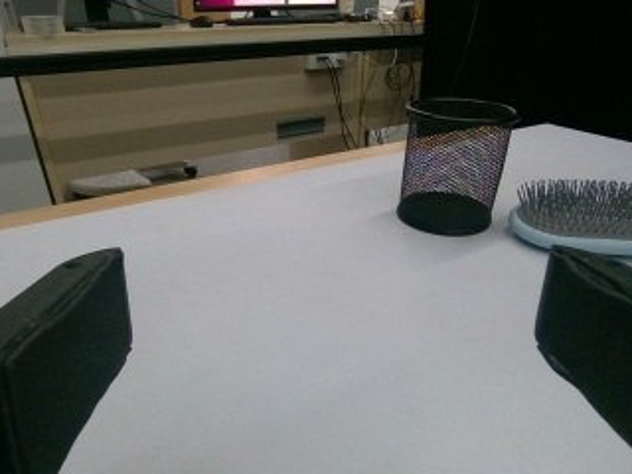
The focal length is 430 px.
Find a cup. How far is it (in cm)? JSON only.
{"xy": [459, 127], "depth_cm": 31.9}
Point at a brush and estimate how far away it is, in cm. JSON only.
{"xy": [611, 218], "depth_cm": 34.5}
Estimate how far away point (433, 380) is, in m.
0.222
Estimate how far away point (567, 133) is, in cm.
63.7
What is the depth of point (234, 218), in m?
0.401
